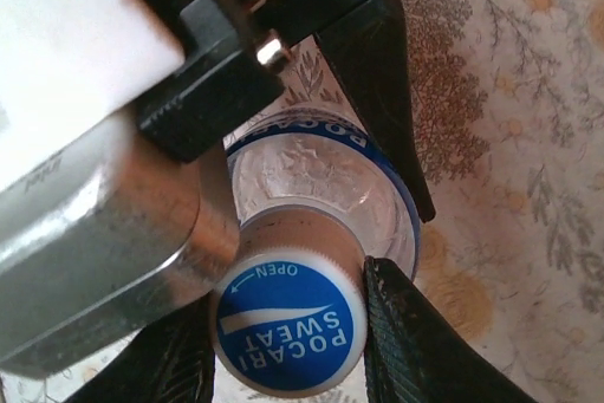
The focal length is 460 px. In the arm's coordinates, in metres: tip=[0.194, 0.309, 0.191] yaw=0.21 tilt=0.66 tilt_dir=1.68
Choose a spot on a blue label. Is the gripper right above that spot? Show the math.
Blue label: at (283, 317)
Spot straight below the gripper: (261, 245)
Gap right in the picture ~ -0.002 m
Gap up in the picture ~ -0.003 m
Picture right, in the arm's axes = (cos(yaw), sin(yaw)) = (cos(0.21), sin(0.21)) = (0.978, 0.208)
Picture up, in the arm's axes = (-sin(yaw), cos(yaw)) = (-0.208, 0.978)
Move = gap right * picture right + gap up * picture up = -0.002 * (0.978, 0.208) + (-0.003) * (-0.208, 0.978) = (-0.001, -0.003) m
Goal = tip + move = (0.194, 0.309) + (-0.001, -0.003) = (0.193, 0.306) m
Length of the move = sqrt((-0.001)**2 + (-0.003)**2) = 0.003 m
Lined up (within 0.02 m)? 0.003 < 0.02, so yes
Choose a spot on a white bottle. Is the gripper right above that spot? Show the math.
White bottle: at (302, 181)
Spot straight below the gripper: (261, 245)
Gap right in the picture ~ 0.007 m
Gap up in the picture ~ 0.024 m
Picture right, in the arm's axes = (cos(yaw), sin(yaw)) = (cos(0.21), sin(0.21)) = (0.978, 0.208)
Picture up, in the arm's axes = (-sin(yaw), cos(yaw)) = (-0.208, 0.978)
Move = gap right * picture right + gap up * picture up = 0.007 * (0.978, 0.208) + 0.024 * (-0.208, 0.978) = (0.002, 0.025) m
Goal = tip + move = (0.194, 0.309) + (0.002, 0.025) = (0.196, 0.334) m
Length of the move = sqrt(0.002**2 + 0.025**2) = 0.025 m
Lined up (within 0.02 m)? 0.025 >= 0.02, so no
